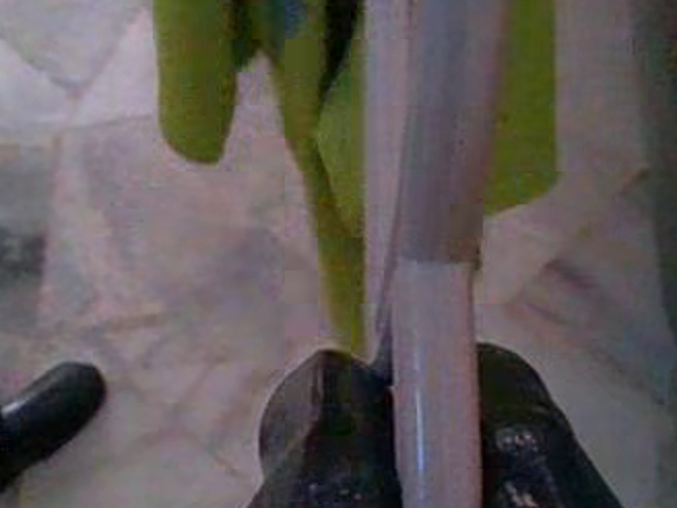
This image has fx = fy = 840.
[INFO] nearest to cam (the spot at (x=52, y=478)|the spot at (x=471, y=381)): the spot at (x=471, y=381)
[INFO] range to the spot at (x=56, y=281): 0.875 m
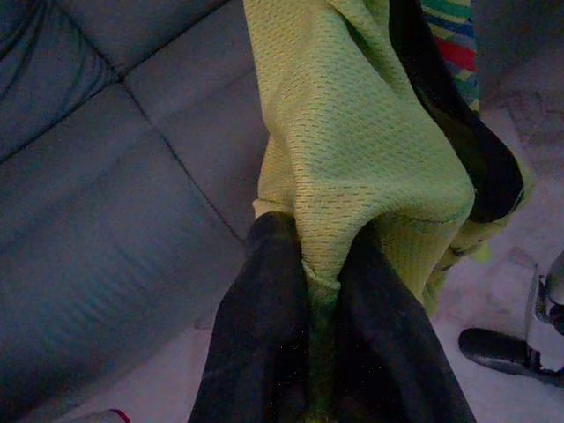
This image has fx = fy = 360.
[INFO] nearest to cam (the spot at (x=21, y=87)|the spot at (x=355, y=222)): the spot at (x=355, y=222)
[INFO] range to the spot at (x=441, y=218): 0.081 m
